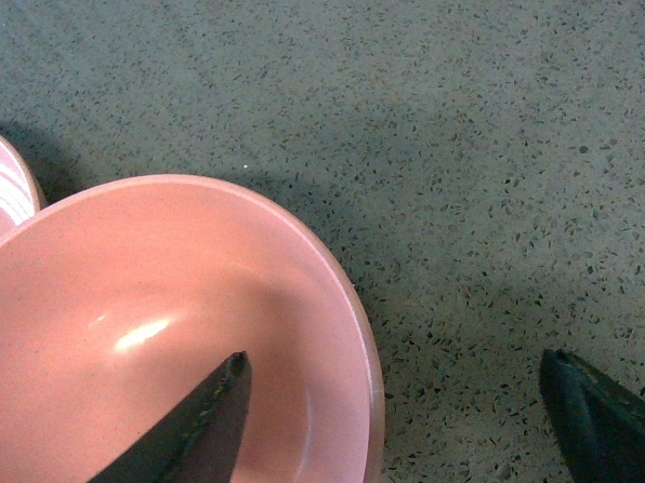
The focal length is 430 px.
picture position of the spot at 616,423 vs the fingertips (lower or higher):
lower
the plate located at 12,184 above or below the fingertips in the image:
above
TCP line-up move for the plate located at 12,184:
6 inches left, 0 inches up
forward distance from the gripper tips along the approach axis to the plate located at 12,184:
4 inches
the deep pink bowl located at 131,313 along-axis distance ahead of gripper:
2 inches
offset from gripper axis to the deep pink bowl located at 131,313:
3 inches left, 1 inch down
